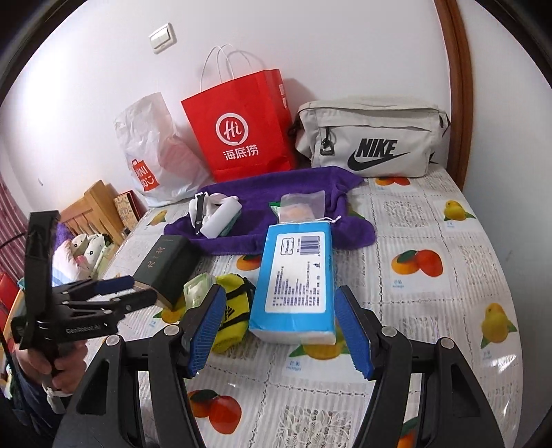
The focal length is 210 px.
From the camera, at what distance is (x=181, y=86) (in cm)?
47.5

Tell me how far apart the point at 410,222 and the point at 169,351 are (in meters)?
0.380

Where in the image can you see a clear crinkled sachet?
[302,206]

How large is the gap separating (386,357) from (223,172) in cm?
56.5

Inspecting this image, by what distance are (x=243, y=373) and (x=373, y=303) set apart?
0.607ft

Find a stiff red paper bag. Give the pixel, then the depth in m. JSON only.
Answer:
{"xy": [241, 127], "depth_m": 0.440}

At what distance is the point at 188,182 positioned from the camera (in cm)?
53.7

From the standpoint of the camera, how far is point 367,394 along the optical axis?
164 mm

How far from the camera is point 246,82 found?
1.194ft

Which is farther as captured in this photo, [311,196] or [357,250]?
[311,196]

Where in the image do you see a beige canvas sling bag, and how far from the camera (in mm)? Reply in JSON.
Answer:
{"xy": [373, 137], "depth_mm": 380}

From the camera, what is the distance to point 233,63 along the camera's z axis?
0.424m

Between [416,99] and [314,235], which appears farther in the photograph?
[416,99]

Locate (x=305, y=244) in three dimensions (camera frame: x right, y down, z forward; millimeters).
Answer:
(31, 12, 267)

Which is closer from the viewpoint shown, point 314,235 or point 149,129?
point 314,235

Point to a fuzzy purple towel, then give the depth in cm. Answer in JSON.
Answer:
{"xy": [276, 186], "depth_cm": 48.5}

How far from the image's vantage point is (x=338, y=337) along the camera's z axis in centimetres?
22.5

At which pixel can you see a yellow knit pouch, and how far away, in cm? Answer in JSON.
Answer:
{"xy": [234, 306], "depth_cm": 27.0}

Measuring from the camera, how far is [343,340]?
22.1 cm

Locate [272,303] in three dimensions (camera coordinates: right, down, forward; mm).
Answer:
(-9, 73, 219)

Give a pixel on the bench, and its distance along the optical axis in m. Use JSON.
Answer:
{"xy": [431, 310], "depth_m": 0.209}

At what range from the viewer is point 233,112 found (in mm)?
417

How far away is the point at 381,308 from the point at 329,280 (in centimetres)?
8.6
